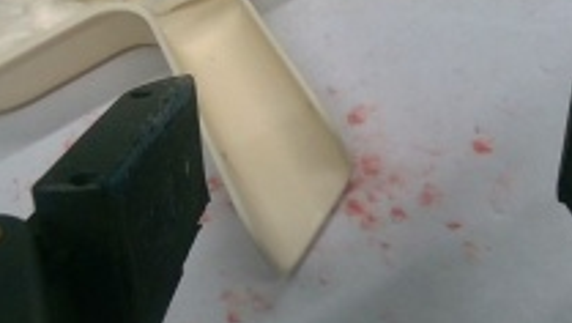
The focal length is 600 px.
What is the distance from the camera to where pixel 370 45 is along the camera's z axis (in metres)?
0.162

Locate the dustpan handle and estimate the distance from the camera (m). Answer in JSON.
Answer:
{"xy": [272, 149], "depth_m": 0.156}

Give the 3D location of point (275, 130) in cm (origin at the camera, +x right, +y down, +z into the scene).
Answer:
(-0.2, -0.8, 15.8)

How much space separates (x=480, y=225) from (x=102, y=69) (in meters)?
0.117

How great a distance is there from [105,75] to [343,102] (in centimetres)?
7.3

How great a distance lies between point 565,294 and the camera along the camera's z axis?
0.403ft

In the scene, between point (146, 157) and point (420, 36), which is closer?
point (146, 157)

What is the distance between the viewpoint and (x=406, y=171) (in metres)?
0.144

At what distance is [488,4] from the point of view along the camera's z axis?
0.521 ft

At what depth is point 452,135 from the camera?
145mm

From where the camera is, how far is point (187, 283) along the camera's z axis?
0.146 m

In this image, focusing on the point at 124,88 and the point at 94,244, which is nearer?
the point at 94,244

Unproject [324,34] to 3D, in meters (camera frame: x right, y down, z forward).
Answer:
(0.011, -0.036, 0.168)

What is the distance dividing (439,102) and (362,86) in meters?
0.021

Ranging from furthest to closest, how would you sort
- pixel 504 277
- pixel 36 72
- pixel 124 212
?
pixel 36 72
pixel 504 277
pixel 124 212

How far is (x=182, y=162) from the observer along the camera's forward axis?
0.324 ft

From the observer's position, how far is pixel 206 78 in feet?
0.562

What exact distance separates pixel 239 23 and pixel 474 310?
0.342 ft
